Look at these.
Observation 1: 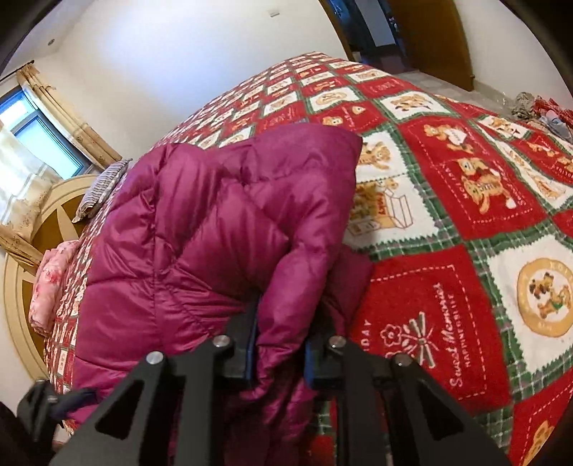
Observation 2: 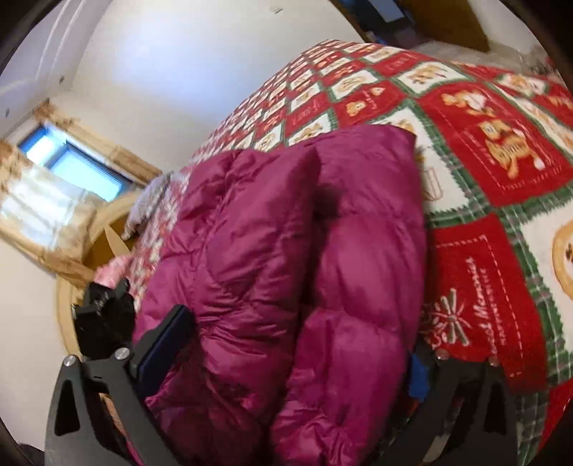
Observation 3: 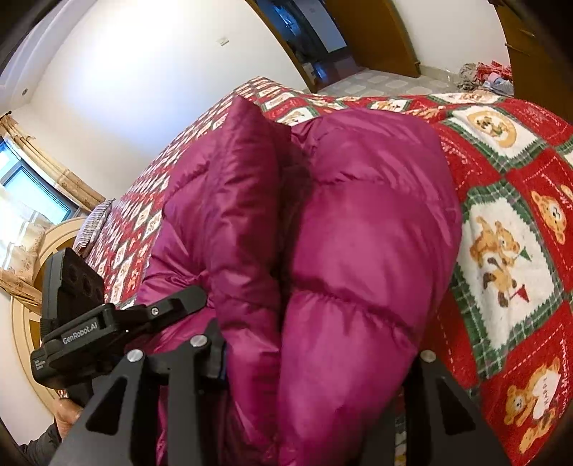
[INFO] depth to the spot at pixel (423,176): 8.0 cm.
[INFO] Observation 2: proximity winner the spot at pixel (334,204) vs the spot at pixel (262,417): The spot at pixel (262,417).
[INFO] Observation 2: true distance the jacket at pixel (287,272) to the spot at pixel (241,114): 96.6 cm.
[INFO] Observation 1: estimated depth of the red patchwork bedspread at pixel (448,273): 9.5 cm.
